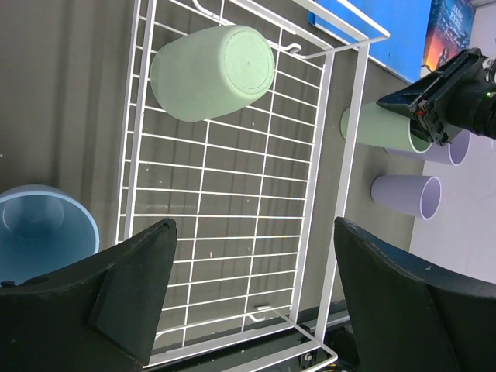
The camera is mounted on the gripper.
1. Sideways distance, fingertips to the green cup at column 383, row 128?
Right: 193 millimeters.
2. The blue cup at column 49, row 232, left of the hand or right of it?
Left.
3. Distance of the dish rack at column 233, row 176 from the gripper fingertips?
~262 millimeters.
4. How far must the end effector move forward until its tips are level with the blue cup at column 49, row 232?
~70 millimeters.
5. How far does the TCP still need to travel forward to reach the level of the green cup at column 383, row 128?
~279 millimeters.
